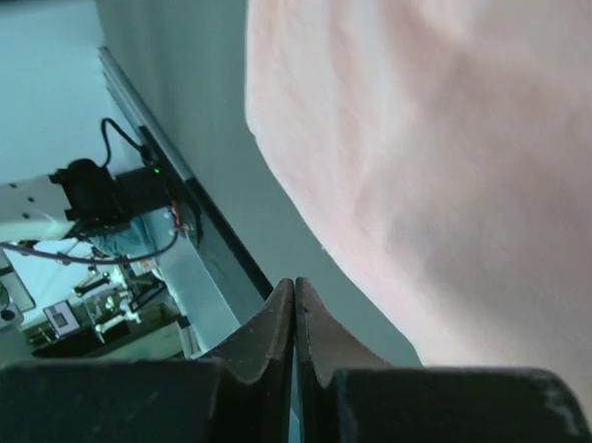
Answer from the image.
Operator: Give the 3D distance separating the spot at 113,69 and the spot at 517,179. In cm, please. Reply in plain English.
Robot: The distance separating the spot at 113,69 and the spot at 517,179 is roughly 67.4 cm.
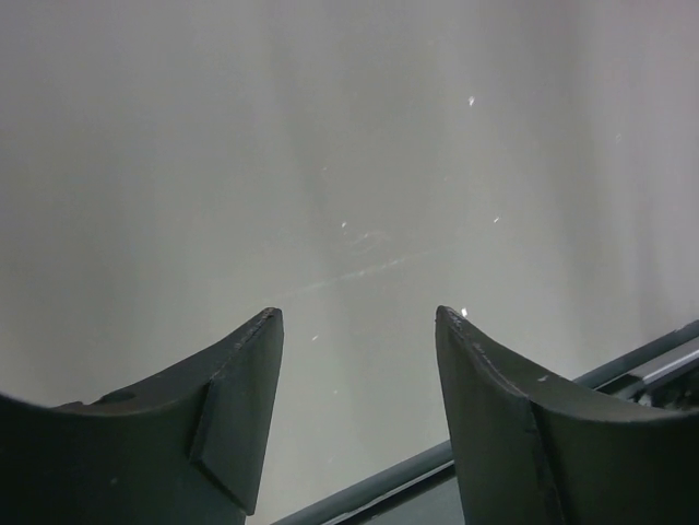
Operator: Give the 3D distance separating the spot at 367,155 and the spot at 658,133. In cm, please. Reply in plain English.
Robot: The distance separating the spot at 367,155 and the spot at 658,133 is roughly 34.4 cm.
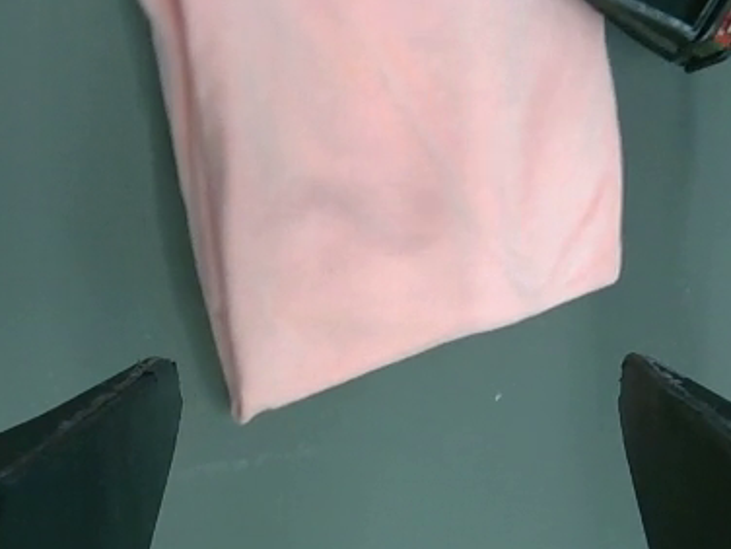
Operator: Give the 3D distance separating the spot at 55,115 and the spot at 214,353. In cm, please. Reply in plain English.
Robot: The distance separating the spot at 55,115 and the spot at 214,353 is roughly 10.1 cm.
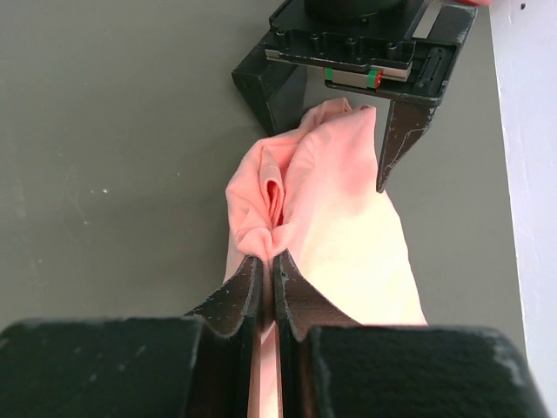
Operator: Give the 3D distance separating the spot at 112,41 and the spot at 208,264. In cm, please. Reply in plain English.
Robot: The distance separating the spot at 112,41 and the spot at 208,264 is roughly 15.2 cm.
